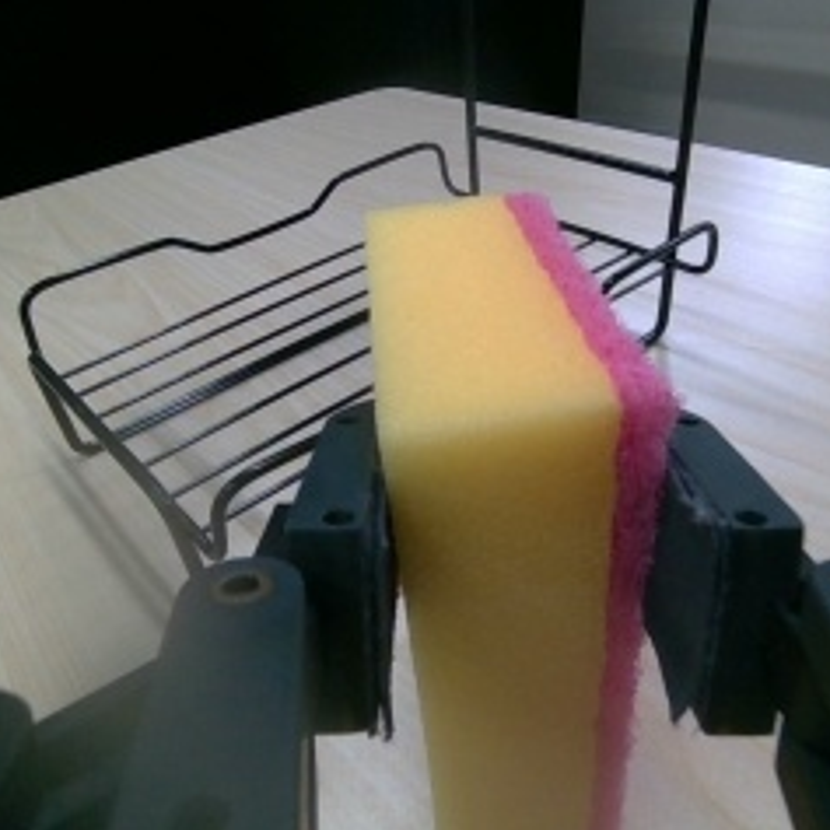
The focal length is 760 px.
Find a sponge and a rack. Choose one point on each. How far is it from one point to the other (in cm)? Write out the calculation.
Sponge: pixel (523, 404), depth ≈ 7.8 cm
Rack: pixel (201, 400), depth ≈ 29.3 cm
Gap in the image plane ≈ 10.1 cm
Depth gap = 29.3 − 7.8 = 21.5 cm
Distance = √(gap in the image plane² + depth gap²) = √(10.1² + 21.5²) = 23.8 cm
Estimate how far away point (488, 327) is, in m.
0.090
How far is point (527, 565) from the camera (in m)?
0.085
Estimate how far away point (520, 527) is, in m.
0.082
